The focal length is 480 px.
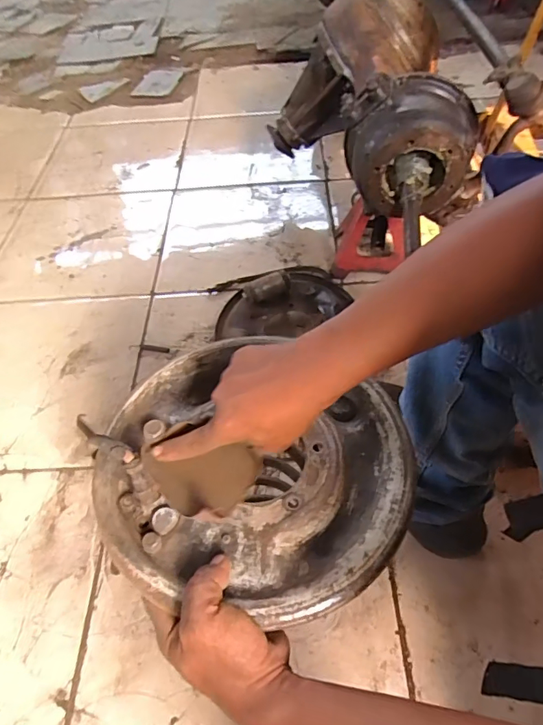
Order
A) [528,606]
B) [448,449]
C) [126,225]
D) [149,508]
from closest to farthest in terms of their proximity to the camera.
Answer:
[149,508] → [448,449] → [528,606] → [126,225]

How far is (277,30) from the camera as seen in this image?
188.5cm

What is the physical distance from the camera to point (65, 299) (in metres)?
1.029

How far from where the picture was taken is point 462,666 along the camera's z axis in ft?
1.889

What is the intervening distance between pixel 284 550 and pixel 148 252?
869mm

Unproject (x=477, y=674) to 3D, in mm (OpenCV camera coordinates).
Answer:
(246, 372, 569)

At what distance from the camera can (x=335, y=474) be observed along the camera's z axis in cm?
41.7

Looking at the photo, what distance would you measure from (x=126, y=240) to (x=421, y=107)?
721 mm

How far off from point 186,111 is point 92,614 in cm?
144.7

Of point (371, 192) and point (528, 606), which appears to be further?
point (371, 192)

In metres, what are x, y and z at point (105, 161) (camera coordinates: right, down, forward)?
(-0.480, -0.579, 1.377)

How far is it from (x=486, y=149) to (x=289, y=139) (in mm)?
447

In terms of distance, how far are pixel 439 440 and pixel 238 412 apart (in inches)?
11.51

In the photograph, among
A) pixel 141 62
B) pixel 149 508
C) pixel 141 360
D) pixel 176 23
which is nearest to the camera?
pixel 149 508

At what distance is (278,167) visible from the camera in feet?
4.327

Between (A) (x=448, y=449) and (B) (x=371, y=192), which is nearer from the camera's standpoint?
(A) (x=448, y=449)

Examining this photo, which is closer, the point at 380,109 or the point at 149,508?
the point at 149,508

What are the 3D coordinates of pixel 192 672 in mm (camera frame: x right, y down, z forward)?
(-52, 201, 310)

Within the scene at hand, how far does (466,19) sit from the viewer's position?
76.9 cm

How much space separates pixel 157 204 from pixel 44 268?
0.324 m

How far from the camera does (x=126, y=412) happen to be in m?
0.447

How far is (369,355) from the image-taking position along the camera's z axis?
1.096 feet

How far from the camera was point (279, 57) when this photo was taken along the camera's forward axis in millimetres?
1717
